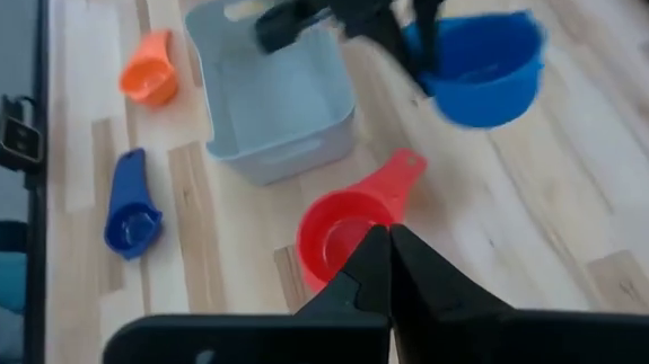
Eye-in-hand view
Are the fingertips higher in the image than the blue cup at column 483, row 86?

No.

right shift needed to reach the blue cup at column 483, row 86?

Yes.

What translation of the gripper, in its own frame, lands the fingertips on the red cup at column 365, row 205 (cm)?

Right by 0.1 cm / down by 8.1 cm / forward by 20.2 cm.

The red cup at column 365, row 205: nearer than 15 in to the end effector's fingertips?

Yes.

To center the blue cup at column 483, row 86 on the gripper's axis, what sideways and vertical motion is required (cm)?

Right by 7.0 cm / up by 3.0 cm.

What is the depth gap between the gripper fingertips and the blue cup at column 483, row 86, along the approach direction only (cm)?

13.5 cm.

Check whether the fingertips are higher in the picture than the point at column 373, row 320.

Yes.

